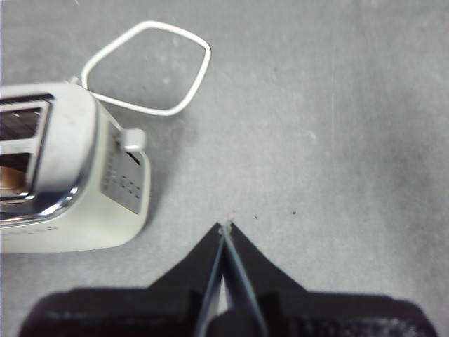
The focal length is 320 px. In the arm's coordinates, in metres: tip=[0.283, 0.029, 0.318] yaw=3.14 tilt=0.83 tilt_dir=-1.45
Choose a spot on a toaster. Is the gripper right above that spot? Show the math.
Toaster: at (75, 171)
Going straight down, the gripper lands at: (259, 289)
Gap right in the image ≈ -0.157 m
Gap up in the image ≈ 0.087 m
Image right, in the arm's axes = (cos(yaw), sin(yaw)) = (cos(3.14), sin(3.14)) = (-1.000, 0.002)
Image up, in the arm's axes = (-sin(yaw), cos(yaw)) = (-0.002, -1.000)
Move = gap right · image right + gap up · image up = -0.157 · (-1.000, 0.002) + 0.087 · (-0.002, -1.000) = (0.157, -0.087) m
New position = tip + move = (0.283, 0.029) + (0.157, -0.087) = (0.440, -0.058) m
Distance to move = √(0.157² + (-0.087)²) = 0.179 m
Lined up (within 0.02 m)? 0.179 ≥ 0.02, so no
